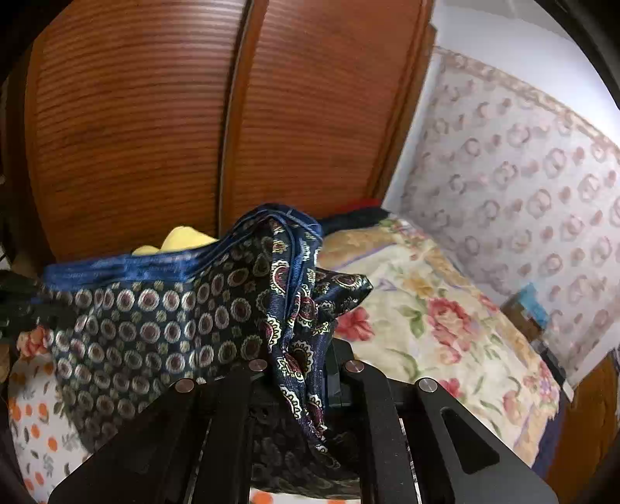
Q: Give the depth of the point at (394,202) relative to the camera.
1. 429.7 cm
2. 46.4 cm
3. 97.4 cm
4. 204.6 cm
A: 4. 204.6 cm
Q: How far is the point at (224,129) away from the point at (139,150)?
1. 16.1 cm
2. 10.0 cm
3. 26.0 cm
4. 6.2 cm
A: 3. 26.0 cm
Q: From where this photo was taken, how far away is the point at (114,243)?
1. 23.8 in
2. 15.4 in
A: 1. 23.8 in
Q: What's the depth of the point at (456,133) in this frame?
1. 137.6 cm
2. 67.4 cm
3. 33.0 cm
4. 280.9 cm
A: 1. 137.6 cm
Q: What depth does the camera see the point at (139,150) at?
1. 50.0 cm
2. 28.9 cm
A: 1. 50.0 cm
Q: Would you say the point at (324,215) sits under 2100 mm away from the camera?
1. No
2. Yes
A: 2. Yes
